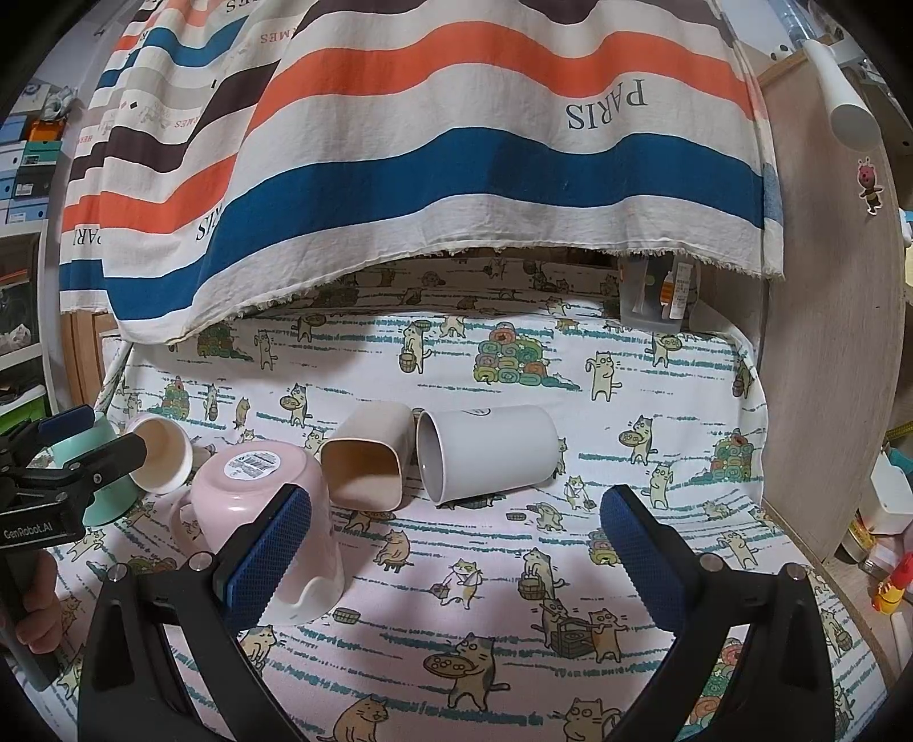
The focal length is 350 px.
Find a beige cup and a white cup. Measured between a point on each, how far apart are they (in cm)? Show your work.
Beige cup: pixel (366, 457), depth: about 32.4 cm
White cup: pixel (471, 452), depth: about 27.0 cm
Gap in the image plane: about 10.0 cm
Depth gap = 32.4 - 27.0 = 5.4 cm
Straight-line distance = sqrt(gap in the image plane^2 + depth gap^2) = sqrt(10.0^2 + 5.4^2) = 11.4 cm
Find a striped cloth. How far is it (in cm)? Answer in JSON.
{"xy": [261, 150], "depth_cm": 23.6}
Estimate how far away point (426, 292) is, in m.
0.450
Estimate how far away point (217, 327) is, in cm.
39.6
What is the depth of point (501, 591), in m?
0.199
